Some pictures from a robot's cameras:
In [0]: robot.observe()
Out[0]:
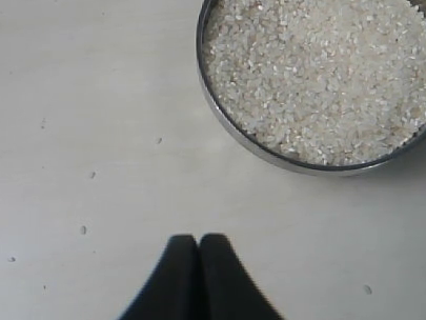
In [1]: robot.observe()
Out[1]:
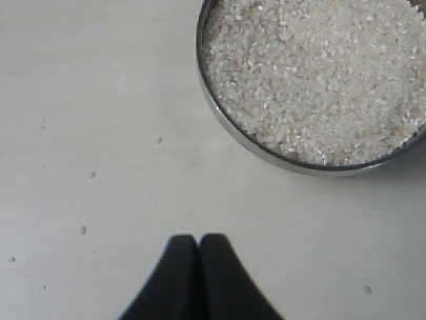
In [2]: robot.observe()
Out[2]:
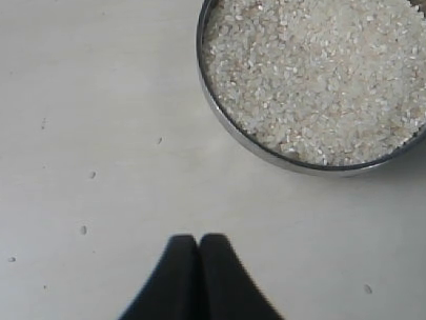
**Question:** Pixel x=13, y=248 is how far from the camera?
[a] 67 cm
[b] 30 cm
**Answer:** [b]

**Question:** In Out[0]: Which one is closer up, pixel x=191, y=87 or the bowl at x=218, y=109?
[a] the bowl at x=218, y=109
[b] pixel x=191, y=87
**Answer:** [a]

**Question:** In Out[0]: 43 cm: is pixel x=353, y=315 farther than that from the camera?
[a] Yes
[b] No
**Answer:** [b]

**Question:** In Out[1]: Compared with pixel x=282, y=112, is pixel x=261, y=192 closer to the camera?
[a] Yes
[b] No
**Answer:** [b]

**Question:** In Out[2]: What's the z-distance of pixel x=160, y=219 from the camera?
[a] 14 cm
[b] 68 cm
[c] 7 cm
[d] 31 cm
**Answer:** [d]

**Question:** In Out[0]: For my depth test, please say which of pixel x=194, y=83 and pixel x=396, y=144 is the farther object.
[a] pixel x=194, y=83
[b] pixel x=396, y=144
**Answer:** [a]

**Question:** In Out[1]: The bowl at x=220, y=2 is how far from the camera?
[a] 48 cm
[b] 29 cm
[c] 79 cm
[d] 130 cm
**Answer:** [b]

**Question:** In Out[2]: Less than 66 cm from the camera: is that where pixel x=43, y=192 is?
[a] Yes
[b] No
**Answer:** [a]

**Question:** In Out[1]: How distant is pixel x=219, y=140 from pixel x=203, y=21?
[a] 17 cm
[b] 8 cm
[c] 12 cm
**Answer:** [b]

